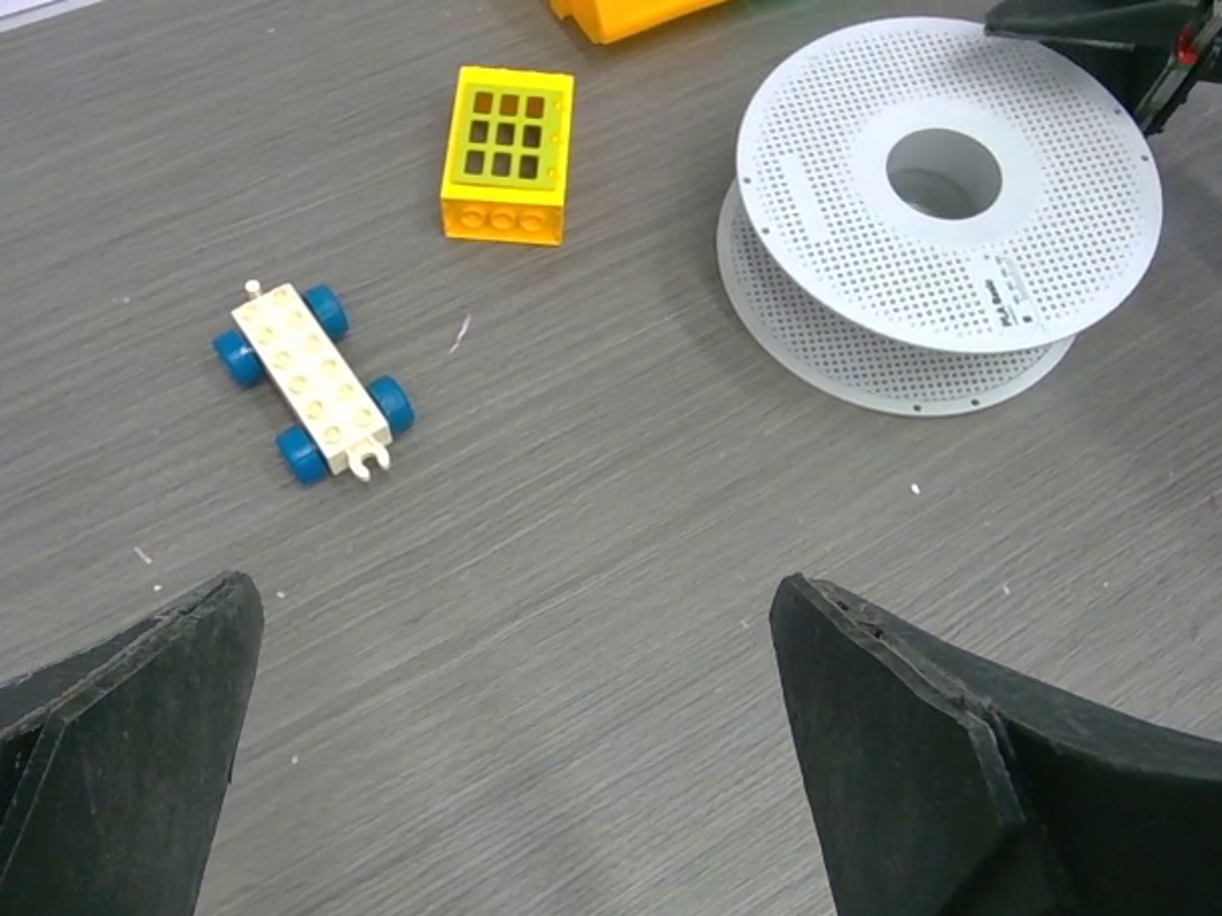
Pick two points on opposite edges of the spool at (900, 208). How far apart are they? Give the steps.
Real size ≈ 19.3 cm
Endpoints: (737, 156), (1136, 285)
Size in pixels = √((1136 - 737)² + (285 - 156)²) = 419 px
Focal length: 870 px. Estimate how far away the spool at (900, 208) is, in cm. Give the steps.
Depth = focal length · real size / size in pixels = 870 · 19.3 / 419 = 40.1 cm
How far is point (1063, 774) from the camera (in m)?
0.070
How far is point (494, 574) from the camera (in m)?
0.400
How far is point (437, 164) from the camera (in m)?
0.497
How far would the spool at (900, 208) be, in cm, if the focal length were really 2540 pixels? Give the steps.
Depth = focal length · real size / size in pixels = 2540 · 19.3 / 419 = 117.0 cm
